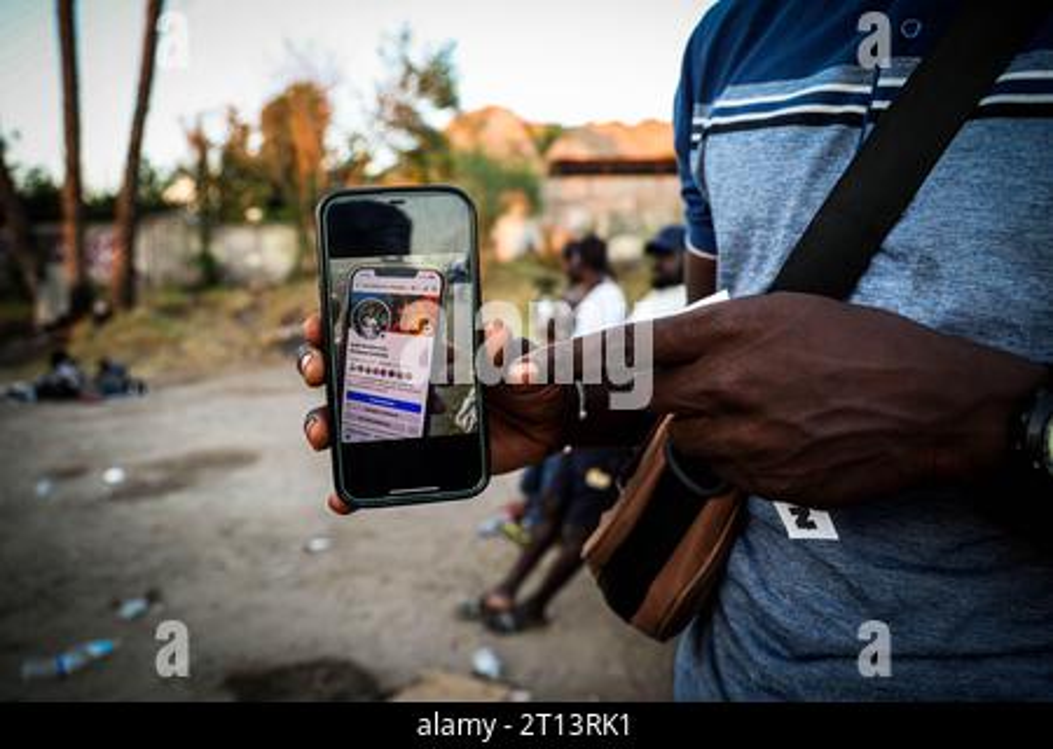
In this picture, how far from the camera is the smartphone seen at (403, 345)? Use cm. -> 39 centimetres
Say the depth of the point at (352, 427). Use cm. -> 39 centimetres
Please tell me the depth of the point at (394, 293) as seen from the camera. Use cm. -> 39 centimetres
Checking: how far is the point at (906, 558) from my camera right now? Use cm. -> 35 centimetres
